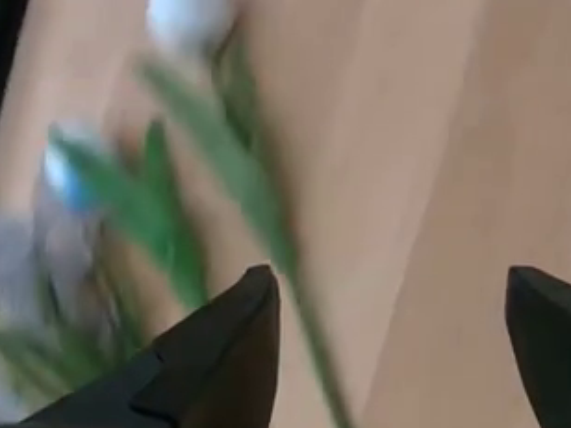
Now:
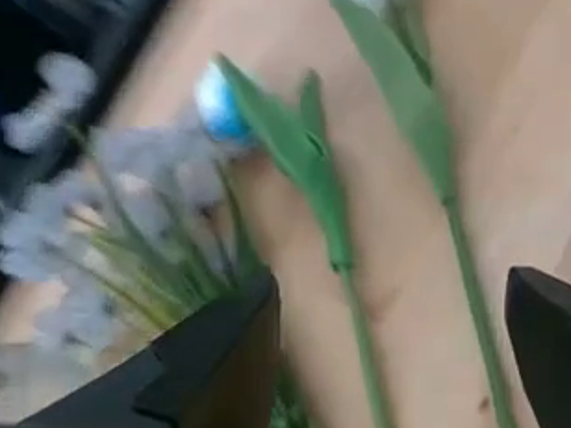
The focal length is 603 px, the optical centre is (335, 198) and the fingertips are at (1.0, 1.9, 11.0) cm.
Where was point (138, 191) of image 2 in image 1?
[10, 280]
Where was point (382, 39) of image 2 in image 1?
[200, 107]
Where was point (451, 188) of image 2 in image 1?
[288, 250]
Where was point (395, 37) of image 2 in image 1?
[214, 97]
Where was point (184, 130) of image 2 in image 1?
[42, 209]
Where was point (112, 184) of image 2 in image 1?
out of view
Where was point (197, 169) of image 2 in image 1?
[64, 245]
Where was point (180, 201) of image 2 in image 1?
[54, 280]
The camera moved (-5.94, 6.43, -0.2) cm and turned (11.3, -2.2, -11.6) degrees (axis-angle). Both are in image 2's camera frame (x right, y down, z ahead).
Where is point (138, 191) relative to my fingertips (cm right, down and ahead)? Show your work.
Same point in image 1: (10, 280)
Lens distortion: small
Corrected for the turn = (10, 280) rotated by (-11.3, 2.2, 11.6) degrees = (6, 335)
Parallax in y = 335 - 191 = 144 px
Pixels from centre = 335 - 198 = 137 px
Depth = (focal length * move down - pixels from centre * move ahead) / parallax = (603 * 6.43 - 137 * (-0.2)) / 144 = (3877.29 - (-27.4)) / 144 = 3904.69 / 144 = 27.1 cm
Right of the camera = (x - centre x) * depth / focal length = (138 - 335) * 27.1 / 603 = -8.9 cm
Down from the camera = (y - centre y) * depth / focal length = (191 - 198) * 27.1 / 603 = -0.3 cm
From the fingertips = (right, down, depth) - fingertips = (-8.9, -0.3, 27.1) - (1.0, 1.9, 11.0) = (-9.9, -2.2, 16.1) cm
Between the fingers? no
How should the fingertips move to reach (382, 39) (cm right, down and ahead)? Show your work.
Same point in image 1: (200, 107)
Lens distortion: small
Corrected for the turn = (200, 107) rotated by (-11.3, 2.2, 11.6) degrees = (234, 204)
Parallax in y = 204 - 39 = 165 px
Pixels from centre = 204 - 198 = 6 px
Depth = (focal length * move down - pixels from centre * move ahead) / parallax = (603 * 6.43 - 6 * (-0.2)) / 165 = (3877.29 - (-1.2)) / 165 = 3878.49 / 165 = 23.5 cm
Right of the camera = (x - centre x) * depth / focal length = (382 - 335) * 23.5 / 603 = 1.8 cm
Down from the camera = (y - centre y) * depth / focal length = (39 - 198) * 23.5 / 603 = -6.2 cm
From the fingertips = (right, down, depth) - fingertips = (1.8, -6.2, 23.5) - (1.0, 1.9, 11.0) = (0.8, -8.1, 12.5) cm
Between the fingers? no
